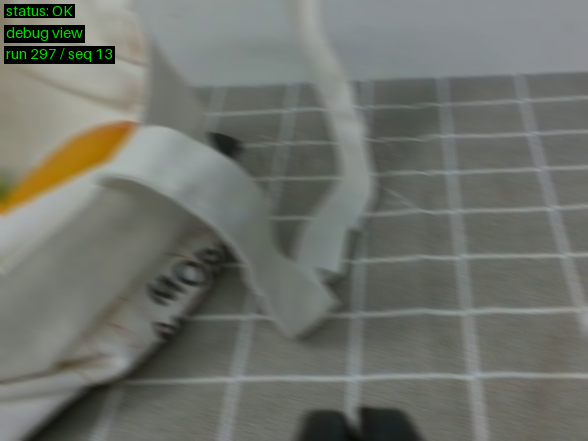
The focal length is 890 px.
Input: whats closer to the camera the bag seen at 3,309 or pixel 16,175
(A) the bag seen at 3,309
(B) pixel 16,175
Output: A
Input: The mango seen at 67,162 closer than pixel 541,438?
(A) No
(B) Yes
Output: A
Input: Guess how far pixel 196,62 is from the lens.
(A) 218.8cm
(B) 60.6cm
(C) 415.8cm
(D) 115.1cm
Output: B
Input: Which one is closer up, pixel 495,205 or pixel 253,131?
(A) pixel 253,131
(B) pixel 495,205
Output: B
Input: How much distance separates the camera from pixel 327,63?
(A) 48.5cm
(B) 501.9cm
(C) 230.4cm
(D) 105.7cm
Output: A
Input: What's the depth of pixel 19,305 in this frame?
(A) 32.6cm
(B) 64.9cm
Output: A
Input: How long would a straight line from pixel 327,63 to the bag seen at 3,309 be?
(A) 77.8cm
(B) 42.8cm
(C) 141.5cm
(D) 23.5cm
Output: D
